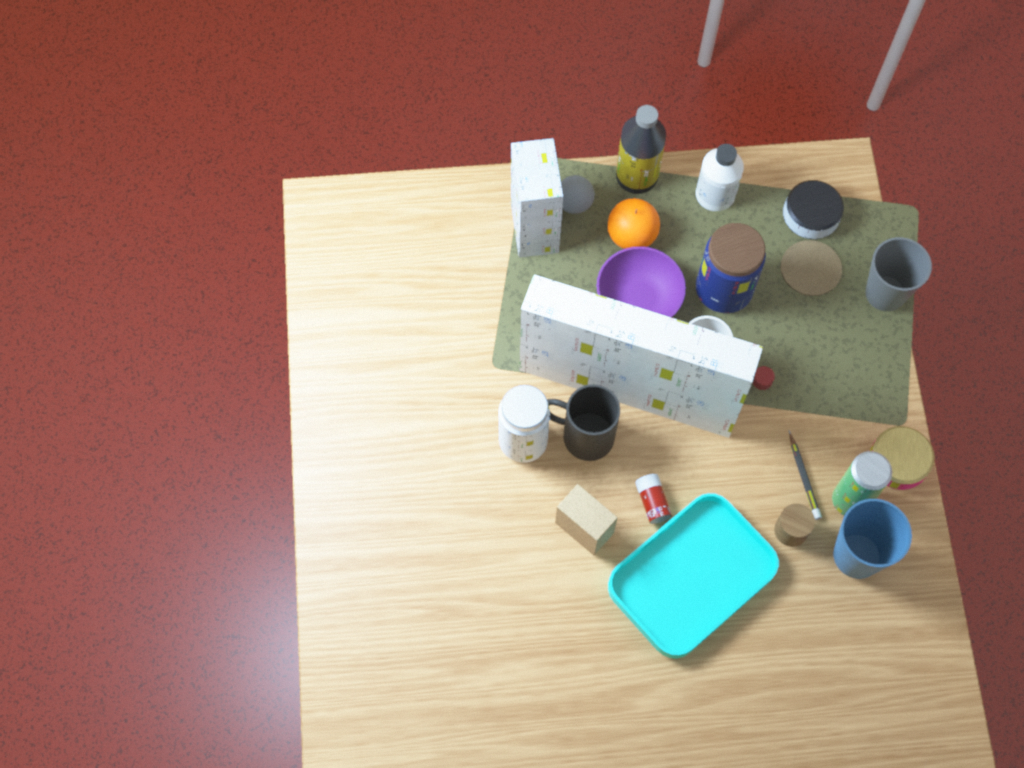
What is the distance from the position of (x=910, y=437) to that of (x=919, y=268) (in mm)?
248

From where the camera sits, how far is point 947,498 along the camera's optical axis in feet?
9.665

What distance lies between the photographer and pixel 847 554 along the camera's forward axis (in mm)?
1958

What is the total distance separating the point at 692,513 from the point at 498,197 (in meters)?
0.563

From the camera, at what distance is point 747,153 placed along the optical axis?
2.292 metres

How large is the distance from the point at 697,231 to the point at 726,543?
0.481 meters

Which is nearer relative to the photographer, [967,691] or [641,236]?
[967,691]

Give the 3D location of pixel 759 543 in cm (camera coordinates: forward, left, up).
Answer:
(205.7, -33.8, -21.8)

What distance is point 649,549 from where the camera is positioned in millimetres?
2057

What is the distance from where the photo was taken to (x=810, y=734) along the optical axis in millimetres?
1969

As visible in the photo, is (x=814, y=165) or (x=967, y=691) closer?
(x=967, y=691)

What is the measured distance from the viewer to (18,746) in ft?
9.044

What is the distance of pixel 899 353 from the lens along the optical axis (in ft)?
7.122

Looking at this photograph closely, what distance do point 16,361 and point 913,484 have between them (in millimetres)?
1839

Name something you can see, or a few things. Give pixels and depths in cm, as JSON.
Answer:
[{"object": "bottle", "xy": [719, 178], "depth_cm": 217.4}, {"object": "ball", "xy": [576, 194], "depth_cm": 220.3}]

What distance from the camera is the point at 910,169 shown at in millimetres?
3219

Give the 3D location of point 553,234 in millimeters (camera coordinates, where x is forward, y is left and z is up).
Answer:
(2169, -60, 215)
